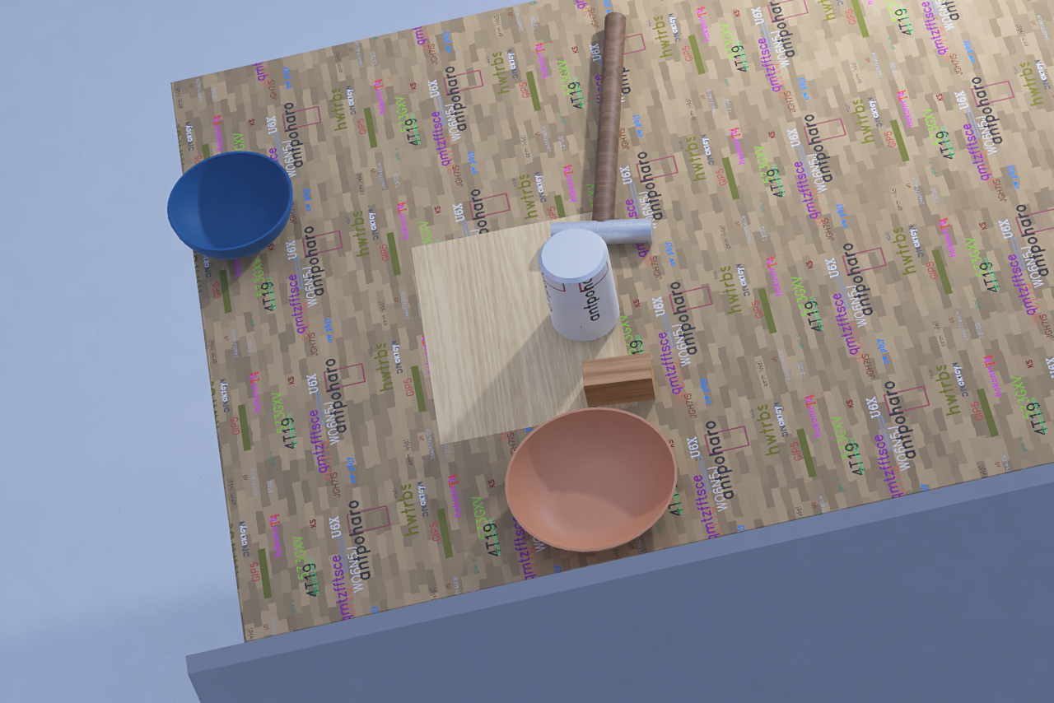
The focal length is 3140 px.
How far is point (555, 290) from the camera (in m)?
3.308
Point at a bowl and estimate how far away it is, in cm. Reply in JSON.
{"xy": [591, 479], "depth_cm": 326.0}
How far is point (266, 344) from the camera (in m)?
3.434
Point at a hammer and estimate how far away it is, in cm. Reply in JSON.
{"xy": [610, 148], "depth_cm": 349.8}
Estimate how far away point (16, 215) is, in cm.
473.1
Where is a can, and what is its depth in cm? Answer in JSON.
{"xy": [579, 285], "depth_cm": 329.0}
